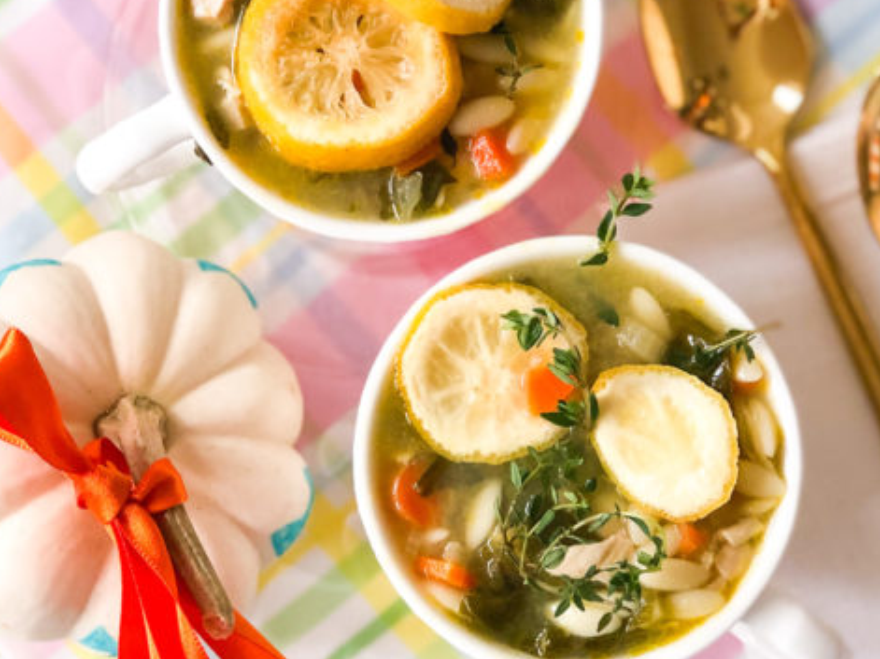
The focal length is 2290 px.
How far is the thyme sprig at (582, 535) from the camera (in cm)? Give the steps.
Opposite edges: (512, 462), (634, 619)
Real size ≈ 4.3 cm
Size in pixels = √((634 - 512)² + (619 - 462)²) = 199 px
Depth = focal length × real size / size in pixels = 2290 × 4.3 / 199 = 49.5 cm
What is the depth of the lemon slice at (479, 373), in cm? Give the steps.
Opposite edges: (397, 364), (585, 363)
Real size ≈ 4.1 cm
Size in pixels = √((585 - 397)² + (364 - 363)²) = 188 px
Depth = focal length × real size / size in pixels = 2290 × 4.1 / 188 = 49.9 cm
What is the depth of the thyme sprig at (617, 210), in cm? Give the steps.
Opposite edges: (646, 175), (583, 266)
Real size ≈ 2.3 cm
Size in pixels = √((646 - 583)² + (266 - 175)²) = 111 px
Depth = focal length × real size / size in pixels = 2290 × 2.3 / 111 = 47.5 cm
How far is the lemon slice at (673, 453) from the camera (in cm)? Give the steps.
Opposite edges: (664, 364), (665, 521)
Real size ≈ 3.4 cm
Size in pixels = √((665 - 664)² + (521 - 364)²) = 157 px
Depth = focal length × real size / size in pixels = 2290 × 3.4 / 157 = 49.6 cm
